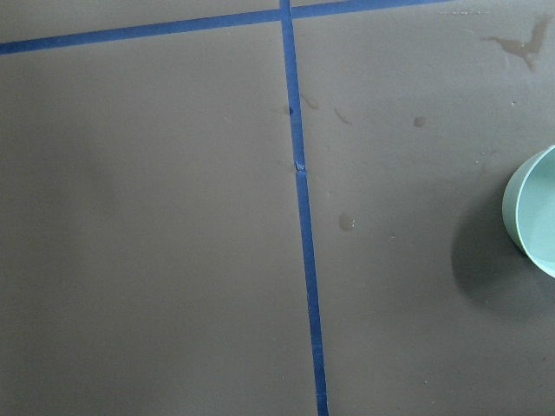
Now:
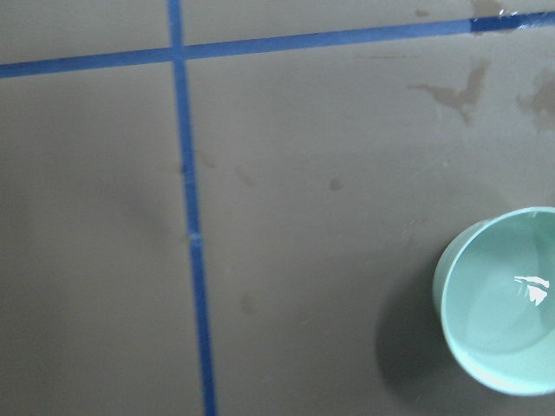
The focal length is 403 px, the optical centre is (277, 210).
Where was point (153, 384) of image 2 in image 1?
[266, 289]
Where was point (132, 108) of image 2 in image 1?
[249, 61]
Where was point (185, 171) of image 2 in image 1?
[292, 112]
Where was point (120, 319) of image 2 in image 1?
[240, 235]
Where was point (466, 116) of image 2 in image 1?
[529, 62]
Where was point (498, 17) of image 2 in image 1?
out of view
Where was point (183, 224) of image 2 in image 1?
[291, 156]
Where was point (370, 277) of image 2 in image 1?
[447, 200]
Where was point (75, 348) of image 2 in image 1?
[202, 260]
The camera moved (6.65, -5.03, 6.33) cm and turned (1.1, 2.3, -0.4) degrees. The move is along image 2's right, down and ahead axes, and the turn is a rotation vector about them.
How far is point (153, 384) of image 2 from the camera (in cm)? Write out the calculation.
In image 1: (266, 289)
Lens distortion: small
Corrected for the turn = (266, 289) rotated by (-1.1, -2.3, 0.4) degrees = (249, 297)
Parallax in x = 249 - 153 = 96 px
Pixels from centre = 249 - 277 = -28 px
Depth = (focal length × move right - pixels from centre × move ahead) / parallax = (403 × 6.65 - (-28) × 6.33) / 96 = (2679.95 - (-177.24)) / 96 = 2857.19 / 96 = 29.8 cm
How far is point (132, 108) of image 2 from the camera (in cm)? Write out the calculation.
In image 1: (249, 61)
Lens distortion: small
Corrected for the turn = (249, 61) rotated by (-1.1, -2.3, 0.4) degrees = (234, 69)
Parallax in x = 234 - 132 = 102 px
Pixels from centre = 234 - 277 = -43 px
Depth = (focal length × move right - pixels from centre × move ahead) / parallax = (403 × 6.65 - (-43) × 6.33) / 102 = (2679.95 - (-272.19)) / 102 = 2952.14 / 102 = 28.9 cm
